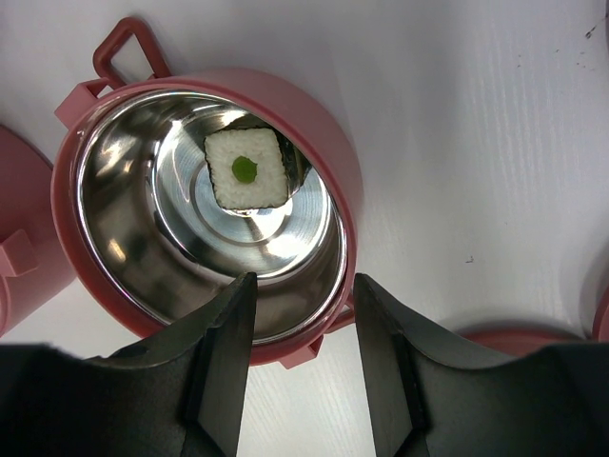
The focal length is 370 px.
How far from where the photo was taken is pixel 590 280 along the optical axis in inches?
8.24

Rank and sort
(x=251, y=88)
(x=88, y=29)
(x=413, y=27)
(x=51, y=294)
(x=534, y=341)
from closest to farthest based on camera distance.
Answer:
(x=251, y=88) < (x=413, y=27) < (x=88, y=29) < (x=534, y=341) < (x=51, y=294)

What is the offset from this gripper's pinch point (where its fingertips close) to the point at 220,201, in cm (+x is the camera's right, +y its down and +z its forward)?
(-4.5, -3.6, 4.9)

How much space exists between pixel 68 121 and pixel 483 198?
0.201m

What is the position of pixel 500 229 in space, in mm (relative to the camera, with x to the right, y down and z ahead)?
(107, -1, 206)

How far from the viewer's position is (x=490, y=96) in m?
0.178

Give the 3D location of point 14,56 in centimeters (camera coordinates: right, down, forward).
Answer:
(-16.9, -10.1, 21.2)

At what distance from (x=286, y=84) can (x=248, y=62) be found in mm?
25

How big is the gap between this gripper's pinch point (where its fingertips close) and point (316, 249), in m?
0.076

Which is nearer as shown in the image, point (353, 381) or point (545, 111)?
point (545, 111)

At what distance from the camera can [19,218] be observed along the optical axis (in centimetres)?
21.1

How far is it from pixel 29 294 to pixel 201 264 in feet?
0.339

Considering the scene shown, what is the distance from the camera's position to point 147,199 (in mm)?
220

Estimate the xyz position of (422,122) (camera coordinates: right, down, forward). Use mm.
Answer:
(58, -56, 189)

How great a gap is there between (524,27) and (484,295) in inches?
5.67

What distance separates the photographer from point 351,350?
0.871 ft

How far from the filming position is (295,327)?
0.638 ft

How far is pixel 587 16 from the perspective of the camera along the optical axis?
0.158 m

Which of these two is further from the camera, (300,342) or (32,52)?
(32,52)

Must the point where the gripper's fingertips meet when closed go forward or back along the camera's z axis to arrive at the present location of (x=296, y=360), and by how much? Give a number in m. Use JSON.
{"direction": "forward", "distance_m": 0.039}

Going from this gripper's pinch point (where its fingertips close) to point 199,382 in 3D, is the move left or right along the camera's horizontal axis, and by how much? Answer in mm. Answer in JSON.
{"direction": "left", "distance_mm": 20}

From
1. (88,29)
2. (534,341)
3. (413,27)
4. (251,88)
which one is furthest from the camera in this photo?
(534,341)

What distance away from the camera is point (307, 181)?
0.696ft

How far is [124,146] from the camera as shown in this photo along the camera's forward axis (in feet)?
0.597

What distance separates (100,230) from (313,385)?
189 millimetres

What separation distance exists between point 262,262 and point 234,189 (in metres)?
0.061

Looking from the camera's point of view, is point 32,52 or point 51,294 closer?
point 32,52
